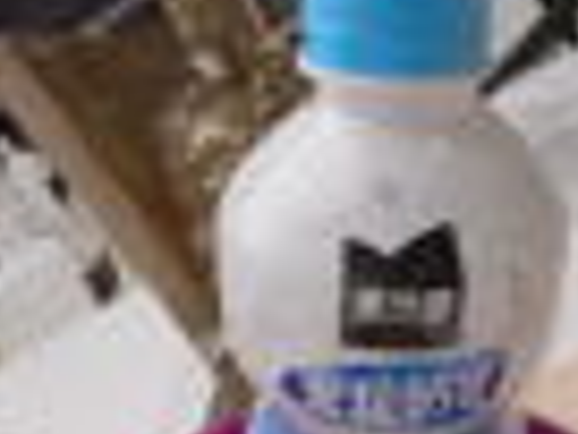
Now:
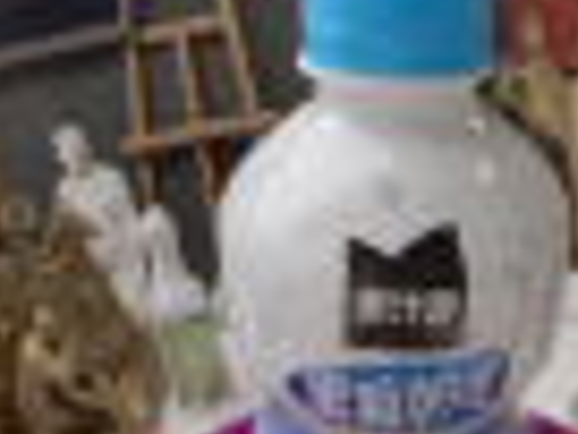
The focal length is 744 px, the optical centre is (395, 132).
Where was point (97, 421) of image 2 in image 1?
hidden
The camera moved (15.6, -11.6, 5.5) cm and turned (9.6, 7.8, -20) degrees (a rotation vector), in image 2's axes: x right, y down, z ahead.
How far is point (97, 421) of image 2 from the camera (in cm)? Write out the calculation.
Match in image 1: hidden, so can't triangulate
Depth ≈ 65.4 cm
